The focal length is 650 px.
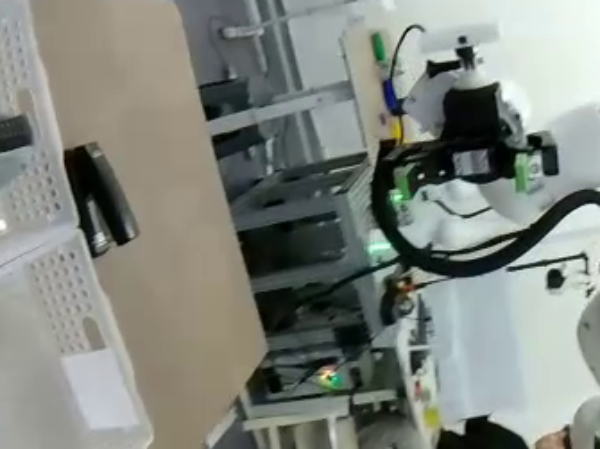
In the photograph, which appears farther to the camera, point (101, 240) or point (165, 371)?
point (165, 371)

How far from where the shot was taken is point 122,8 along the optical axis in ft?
2.695

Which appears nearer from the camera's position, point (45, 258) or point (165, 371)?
point (45, 258)

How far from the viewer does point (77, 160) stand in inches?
26.06

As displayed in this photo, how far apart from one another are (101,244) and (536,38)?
324.2 centimetres

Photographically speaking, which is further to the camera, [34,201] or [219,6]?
[219,6]

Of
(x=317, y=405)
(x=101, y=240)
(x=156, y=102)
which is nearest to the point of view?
(x=101, y=240)

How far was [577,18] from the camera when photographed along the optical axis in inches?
127.88

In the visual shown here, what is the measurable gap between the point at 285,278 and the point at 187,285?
5.628ft

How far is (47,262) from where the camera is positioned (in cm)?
56.9

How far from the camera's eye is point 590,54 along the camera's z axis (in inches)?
128.97

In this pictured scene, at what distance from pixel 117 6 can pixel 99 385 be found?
0.488m

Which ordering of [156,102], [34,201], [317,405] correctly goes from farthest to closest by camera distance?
1. [317,405]
2. [156,102]
3. [34,201]

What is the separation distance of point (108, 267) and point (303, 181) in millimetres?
2117

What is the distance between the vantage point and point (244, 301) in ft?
3.430

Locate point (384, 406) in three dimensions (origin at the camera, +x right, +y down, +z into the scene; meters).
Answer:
(0.362, 0.804, 2.773)

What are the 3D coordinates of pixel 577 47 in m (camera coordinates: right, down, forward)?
(1.496, -1.016, 3.288)

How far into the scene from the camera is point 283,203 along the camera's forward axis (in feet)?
8.793

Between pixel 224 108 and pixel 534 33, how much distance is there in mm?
1821

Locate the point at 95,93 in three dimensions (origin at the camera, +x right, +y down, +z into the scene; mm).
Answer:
(-244, -156, 740)

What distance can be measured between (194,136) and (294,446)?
87.42 inches

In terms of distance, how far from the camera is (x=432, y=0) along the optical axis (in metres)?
3.487

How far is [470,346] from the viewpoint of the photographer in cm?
381.9
